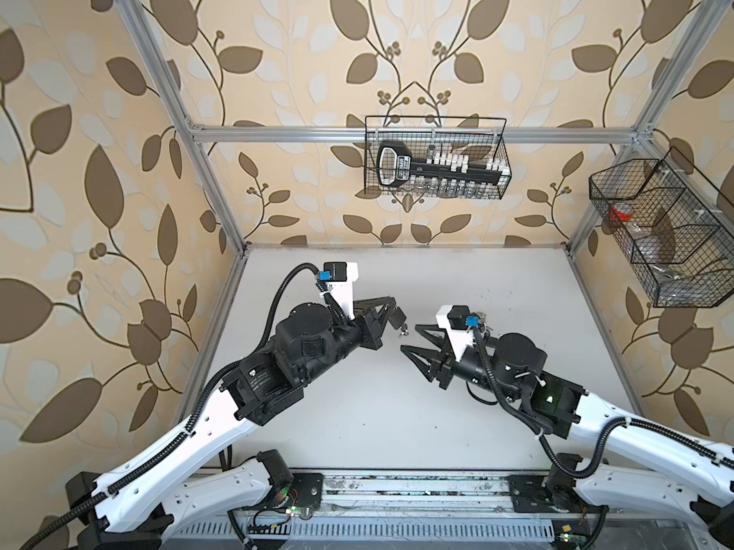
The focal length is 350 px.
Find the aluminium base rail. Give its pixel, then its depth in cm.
(426, 506), 74.4 cm
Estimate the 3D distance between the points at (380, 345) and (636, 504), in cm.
47.4
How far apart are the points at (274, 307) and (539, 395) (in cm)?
44.3
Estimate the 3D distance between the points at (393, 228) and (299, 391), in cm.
82.7
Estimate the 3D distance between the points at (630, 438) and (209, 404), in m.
0.56
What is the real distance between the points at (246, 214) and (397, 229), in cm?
51.0
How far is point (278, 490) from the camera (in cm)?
65.1
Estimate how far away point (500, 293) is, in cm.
110.5
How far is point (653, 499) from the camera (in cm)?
51.9
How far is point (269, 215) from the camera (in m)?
1.17
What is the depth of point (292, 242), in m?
1.27
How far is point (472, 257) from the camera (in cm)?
122.7
